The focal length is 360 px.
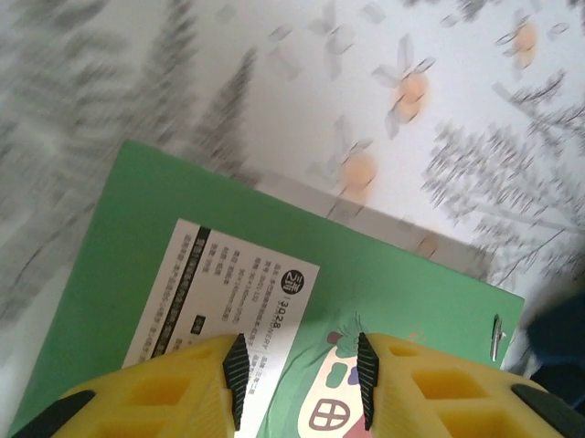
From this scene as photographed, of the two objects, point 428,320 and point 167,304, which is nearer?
point 167,304

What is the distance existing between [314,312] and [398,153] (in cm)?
6.3

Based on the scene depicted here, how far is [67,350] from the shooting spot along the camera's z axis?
0.08 meters

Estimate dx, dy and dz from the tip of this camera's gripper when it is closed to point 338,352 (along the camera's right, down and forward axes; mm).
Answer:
(11, 6, 13)

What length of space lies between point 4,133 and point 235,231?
0.186ft

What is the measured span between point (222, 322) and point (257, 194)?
34 mm

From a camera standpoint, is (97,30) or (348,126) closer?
(97,30)

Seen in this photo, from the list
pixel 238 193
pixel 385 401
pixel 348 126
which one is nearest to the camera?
pixel 385 401

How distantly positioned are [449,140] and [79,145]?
0.394ft

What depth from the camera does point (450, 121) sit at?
0.13 metres

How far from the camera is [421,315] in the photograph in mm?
117

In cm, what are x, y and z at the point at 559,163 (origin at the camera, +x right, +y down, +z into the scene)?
(12.1, -2.6, 16.1)

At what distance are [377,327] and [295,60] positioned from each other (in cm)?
8.5

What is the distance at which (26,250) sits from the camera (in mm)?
85

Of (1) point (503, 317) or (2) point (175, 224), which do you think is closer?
(2) point (175, 224)

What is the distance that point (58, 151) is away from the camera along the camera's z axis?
85mm

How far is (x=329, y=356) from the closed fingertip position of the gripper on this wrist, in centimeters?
1.6

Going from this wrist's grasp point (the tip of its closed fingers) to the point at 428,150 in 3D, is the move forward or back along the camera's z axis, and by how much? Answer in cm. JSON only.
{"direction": "forward", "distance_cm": 3.6}

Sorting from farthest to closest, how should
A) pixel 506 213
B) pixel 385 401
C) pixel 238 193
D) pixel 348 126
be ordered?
pixel 506 213 → pixel 348 126 → pixel 238 193 → pixel 385 401

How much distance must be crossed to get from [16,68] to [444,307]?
0.14 metres

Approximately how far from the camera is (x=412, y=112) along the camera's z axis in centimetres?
12.4

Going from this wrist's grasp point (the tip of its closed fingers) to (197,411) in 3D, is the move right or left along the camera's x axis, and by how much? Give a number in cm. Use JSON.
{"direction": "left", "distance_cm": 1.8}

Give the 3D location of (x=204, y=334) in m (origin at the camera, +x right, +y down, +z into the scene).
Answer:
(-0.024, 0.030, 0.091)

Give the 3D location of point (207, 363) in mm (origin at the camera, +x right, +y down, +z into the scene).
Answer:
(-18, 30, 74)

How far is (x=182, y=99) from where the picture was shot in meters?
0.09

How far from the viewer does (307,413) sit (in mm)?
106

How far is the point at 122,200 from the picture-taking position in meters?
0.08
